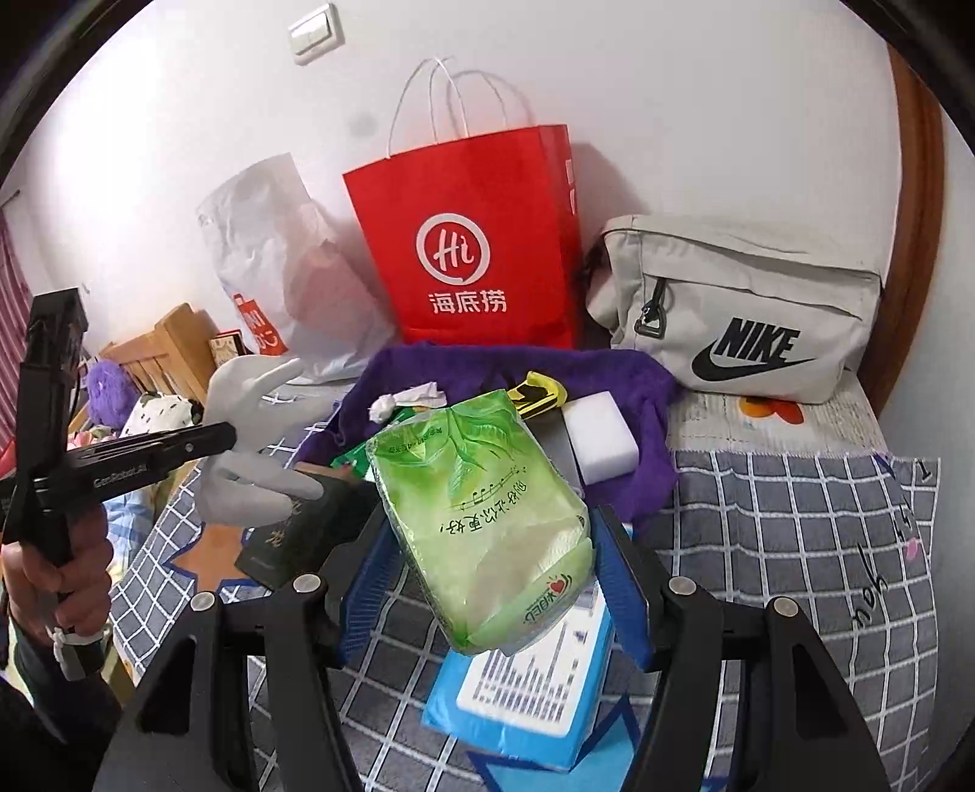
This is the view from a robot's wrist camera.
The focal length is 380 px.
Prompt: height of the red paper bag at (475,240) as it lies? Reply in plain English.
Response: It stands 0.260 m high.

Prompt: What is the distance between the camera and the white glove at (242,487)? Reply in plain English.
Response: Maybe 0.194 m.

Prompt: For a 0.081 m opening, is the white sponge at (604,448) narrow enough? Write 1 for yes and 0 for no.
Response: 1

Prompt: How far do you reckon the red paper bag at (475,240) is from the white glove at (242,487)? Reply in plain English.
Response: Around 0.308 m, point to point.

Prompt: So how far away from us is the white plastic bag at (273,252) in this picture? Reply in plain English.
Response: I'd say 0.351 m.

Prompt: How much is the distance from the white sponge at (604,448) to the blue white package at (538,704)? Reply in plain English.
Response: roughly 0.203 m

